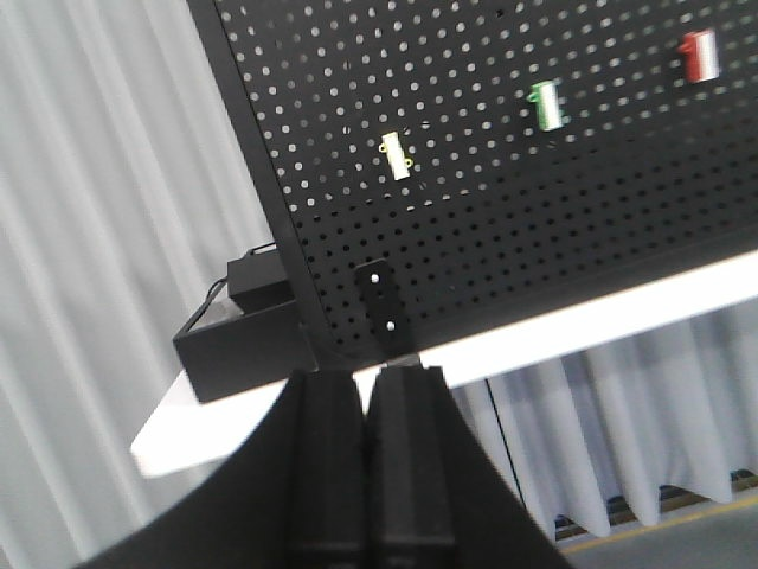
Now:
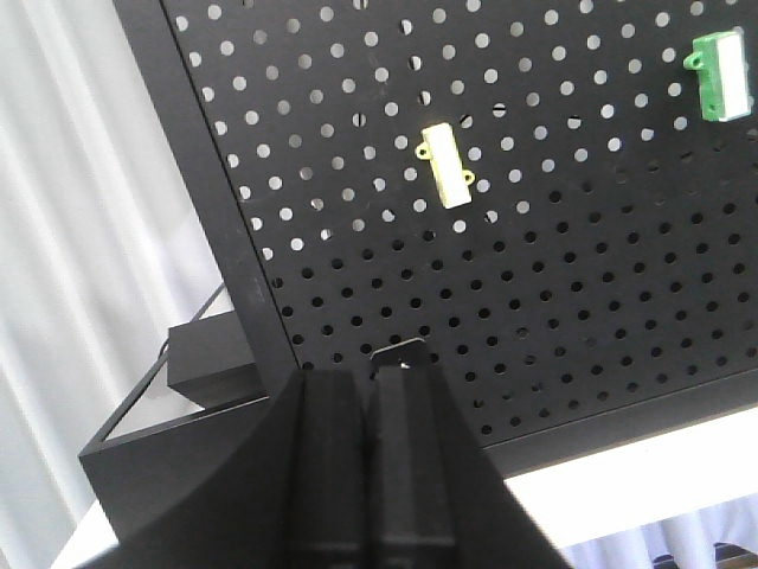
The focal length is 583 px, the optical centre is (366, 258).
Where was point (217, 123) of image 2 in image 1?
[266, 132]
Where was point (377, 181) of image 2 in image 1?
[357, 165]
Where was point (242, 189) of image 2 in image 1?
[279, 169]
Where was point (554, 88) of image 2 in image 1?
[456, 112]
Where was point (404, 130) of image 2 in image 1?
[372, 136]
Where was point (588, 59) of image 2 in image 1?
[474, 96]
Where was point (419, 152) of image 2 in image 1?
[381, 148]
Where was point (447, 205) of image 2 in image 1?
[396, 178]
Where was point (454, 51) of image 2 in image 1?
[398, 92]
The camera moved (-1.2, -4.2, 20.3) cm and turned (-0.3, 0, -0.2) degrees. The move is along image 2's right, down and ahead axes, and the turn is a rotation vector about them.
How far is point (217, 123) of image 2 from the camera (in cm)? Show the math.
Same point in image 1: (266, 132)
Lens distortion: small
Corrected for the turn = (266, 132) rotated by (0.3, 0, 0.2) degrees = (266, 128)
Parallax in x = 266 − 217 = 49 px
Pixels from centre = 266 − 366 = -100 px
Depth = (focal length × move right − pixels from centre × move ahead) / parallax = (583 × (-1.2) − (-100) × 20.3) / 49 = (-699.6 − (-2030)) / 49 = 1330.4 / 49 = 27.2 cm
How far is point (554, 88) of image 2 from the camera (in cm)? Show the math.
Same point in image 1: (456, 112)
Lens distortion: small
Corrected for the turn = (456, 112) rotated by (0.3, 0, 0.2) degrees = (457, 109)
Parallax in x = 457 − 554 = -97 px
Pixels from centre = 457 − 366 = 91 px
Depth = (focal length × move right − pixels from centre × move ahead) / parallax = (583 × (-1.2) − 91 × 20.3) / (-97) = (-699.6 − 1847.3) / (-97) = -2546.9 / (-97) = 26.3 cm
